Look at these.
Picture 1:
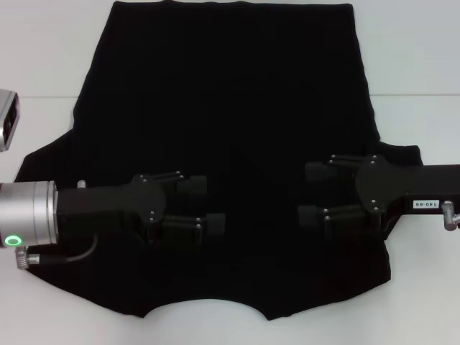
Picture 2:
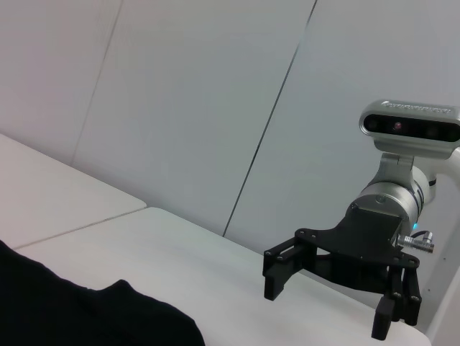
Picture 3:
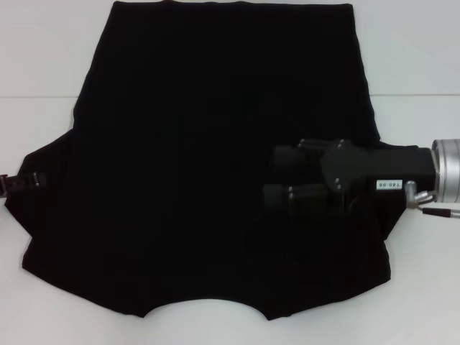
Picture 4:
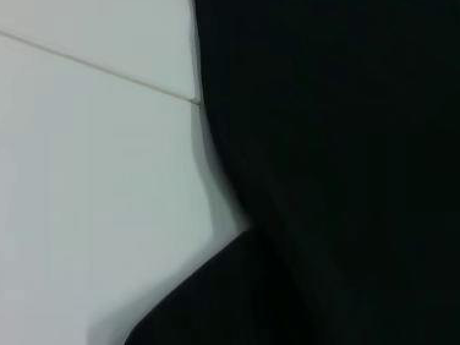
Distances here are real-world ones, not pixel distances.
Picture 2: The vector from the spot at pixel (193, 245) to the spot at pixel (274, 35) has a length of 42.6 cm.
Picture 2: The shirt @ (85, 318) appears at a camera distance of 45.0 cm.
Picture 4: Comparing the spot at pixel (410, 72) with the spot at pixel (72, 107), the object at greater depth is the spot at pixel (410, 72).
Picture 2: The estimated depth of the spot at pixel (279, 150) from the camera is 86.3 cm.
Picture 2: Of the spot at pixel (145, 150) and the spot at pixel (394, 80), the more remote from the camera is the spot at pixel (145, 150).
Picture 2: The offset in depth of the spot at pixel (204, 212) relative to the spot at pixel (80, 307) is 44.6 cm.
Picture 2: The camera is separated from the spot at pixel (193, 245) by 78.1 cm.
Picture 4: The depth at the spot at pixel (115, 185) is 30.3 cm.
